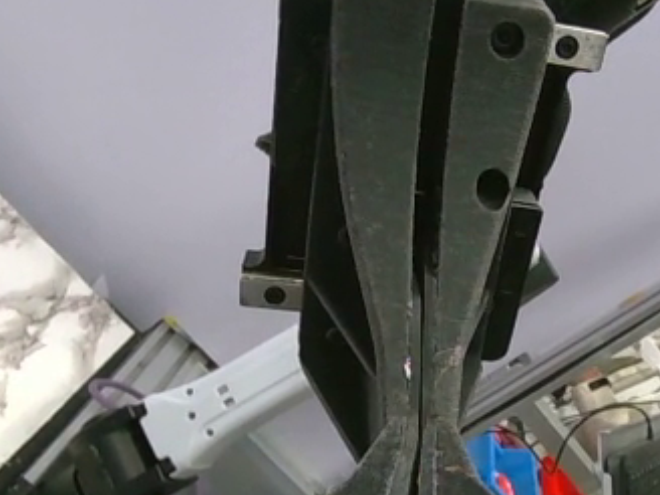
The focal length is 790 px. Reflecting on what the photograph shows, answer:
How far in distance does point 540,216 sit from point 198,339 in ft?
2.570

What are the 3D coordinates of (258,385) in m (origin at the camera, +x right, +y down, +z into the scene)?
(-0.052, 0.102, 0.591)

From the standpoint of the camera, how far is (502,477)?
1251mm

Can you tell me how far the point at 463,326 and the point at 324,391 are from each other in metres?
0.050

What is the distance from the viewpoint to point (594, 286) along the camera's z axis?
812 millimetres

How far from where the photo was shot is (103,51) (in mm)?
846

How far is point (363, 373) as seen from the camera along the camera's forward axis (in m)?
0.199

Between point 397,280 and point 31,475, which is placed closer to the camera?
point 397,280

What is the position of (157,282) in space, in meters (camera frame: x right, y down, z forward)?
(-0.191, 0.042, 0.933)

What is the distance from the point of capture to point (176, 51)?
0.830m

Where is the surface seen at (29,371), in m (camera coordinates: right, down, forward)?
(-0.272, 0.115, 0.761)

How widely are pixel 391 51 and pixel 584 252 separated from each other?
2.218ft

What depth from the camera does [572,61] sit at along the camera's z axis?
196 millimetres

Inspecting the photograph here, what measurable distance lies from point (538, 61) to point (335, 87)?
0.045m

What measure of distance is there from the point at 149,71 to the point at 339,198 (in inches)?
27.17

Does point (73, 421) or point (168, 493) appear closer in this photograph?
point (168, 493)

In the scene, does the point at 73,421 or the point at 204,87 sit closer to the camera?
the point at 73,421

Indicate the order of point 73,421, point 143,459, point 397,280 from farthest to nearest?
point 73,421 → point 143,459 → point 397,280

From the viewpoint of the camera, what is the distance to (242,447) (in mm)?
920

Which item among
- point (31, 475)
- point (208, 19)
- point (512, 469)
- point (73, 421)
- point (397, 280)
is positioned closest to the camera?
point (397, 280)

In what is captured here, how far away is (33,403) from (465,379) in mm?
621

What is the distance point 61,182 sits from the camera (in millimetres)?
908

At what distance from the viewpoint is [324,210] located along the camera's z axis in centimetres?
19.8
